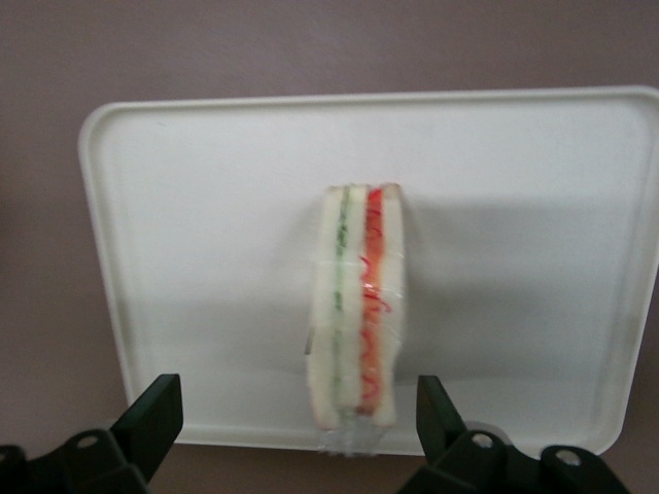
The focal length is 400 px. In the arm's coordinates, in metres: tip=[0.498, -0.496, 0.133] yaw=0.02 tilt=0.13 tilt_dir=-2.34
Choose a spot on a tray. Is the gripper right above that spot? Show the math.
Tray: at (207, 206)
Where the gripper would land: (318, 325)
Gap right in the picture ≈ -0.087 m
Gap up in the picture ≈ 0.052 m
Picture right, in the arm's axes = (cos(yaw), sin(yaw)) = (cos(0.02), sin(0.02)) = (1.000, 0.020)
Picture up, in the arm's axes = (-sin(yaw), cos(yaw)) = (-0.020, 1.000)
Move = gap right · picture right + gap up · picture up = -0.087 · (1.000, 0.020) + 0.052 · (-0.020, 1.000) = (-0.088, 0.050) m
Target = tip + move = (0.498, -0.496) + (-0.088, 0.050) = (0.410, -0.446) m
Distance to move = √((-0.088)² + 0.050²) = 0.101 m
Lined up (within 0.02 m)? 0.101 ≥ 0.02, so no
